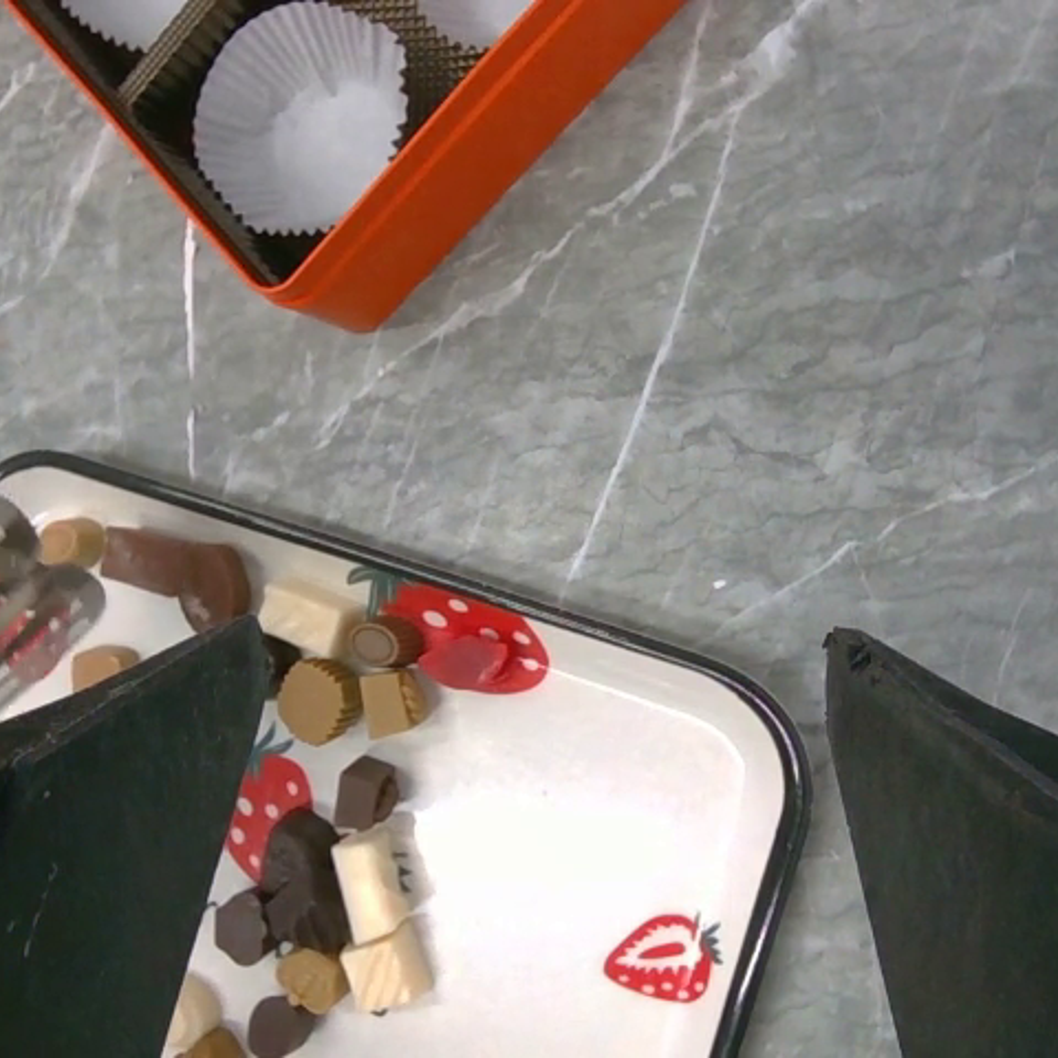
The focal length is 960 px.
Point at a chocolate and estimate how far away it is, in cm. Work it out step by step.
Pixel: (371, 781)
Edge pixels: (364, 826), (371, 756)
Size in the image = √((371 − 364)² + (826 − 756)²) = 70 px
Physical size ≈ 2.5 cm
Depth = focal length × physical size ÷ size in the image = 960 × 2.5 ÷ 70 = 34.3 cm
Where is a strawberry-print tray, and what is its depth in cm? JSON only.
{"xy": [598, 825], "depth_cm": 33.8}
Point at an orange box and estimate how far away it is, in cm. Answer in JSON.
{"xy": [338, 276], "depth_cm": 31.4}
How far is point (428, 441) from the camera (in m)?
0.36
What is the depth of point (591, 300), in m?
0.34
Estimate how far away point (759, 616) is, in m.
0.33
